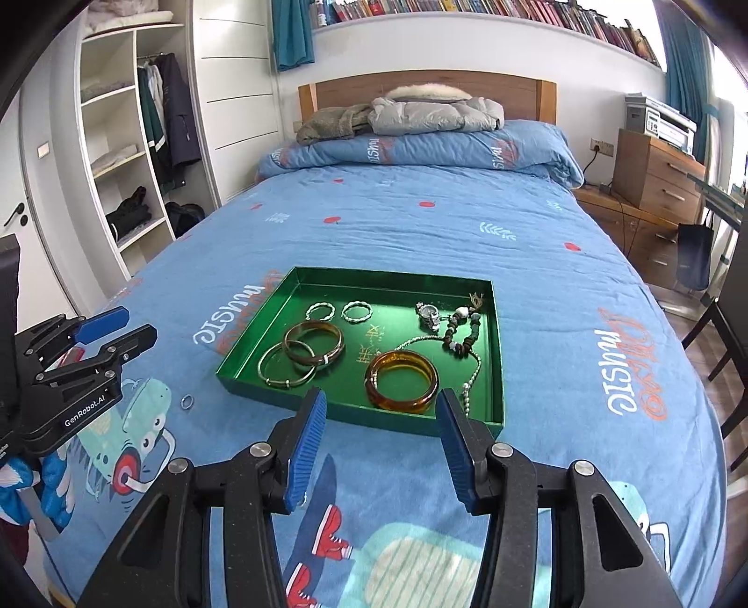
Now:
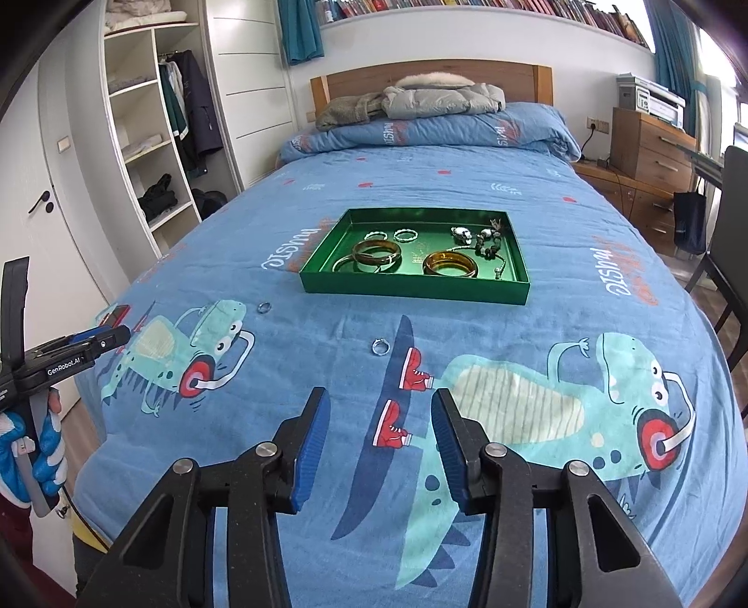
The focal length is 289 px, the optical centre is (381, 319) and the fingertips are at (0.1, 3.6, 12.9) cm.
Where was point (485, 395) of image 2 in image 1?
[412, 574]
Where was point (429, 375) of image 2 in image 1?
[348, 544]
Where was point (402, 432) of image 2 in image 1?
[311, 600]
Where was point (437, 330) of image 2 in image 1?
[367, 484]
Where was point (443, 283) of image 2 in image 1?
[385, 417]
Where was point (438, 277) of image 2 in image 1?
[378, 408]
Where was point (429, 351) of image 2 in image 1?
[352, 512]
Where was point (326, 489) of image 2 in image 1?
out of view
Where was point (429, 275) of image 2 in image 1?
[369, 400]
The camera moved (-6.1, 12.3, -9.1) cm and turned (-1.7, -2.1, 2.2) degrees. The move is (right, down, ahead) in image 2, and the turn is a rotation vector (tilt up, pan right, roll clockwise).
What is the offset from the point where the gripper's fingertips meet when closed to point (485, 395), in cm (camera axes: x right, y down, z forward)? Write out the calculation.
Same point in image 1: (412, 574)
Lens distortion: too large to triangulate
Depth by eye ≈ 25.4 cm
Right of the camera ≈ 9.8 cm
Down from the camera ≈ 7.2 cm
From the fingertips = (right, down, depth) − fingertips = (9.8, 7.2, 25.4) − (0.1, 3.6, 12.9) = (9.7, 3.6, 12.5) cm
If I closed now, would that point be between the fingertips? no
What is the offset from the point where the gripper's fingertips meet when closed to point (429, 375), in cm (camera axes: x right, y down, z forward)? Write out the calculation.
Same point in image 1: (348, 544)
Lens distortion: too large to triangulate
Depth by eye ≈ 27.8 cm
Right of the camera ≈ 4.8 cm
Down from the camera ≈ 5.6 cm
From the fingertips = (right, down, depth) − fingertips = (4.8, 5.6, 27.8) − (0.1, 3.6, 12.9) = (4.7, 2.0, 14.9) cm
If I closed now, would that point be between the fingertips? no
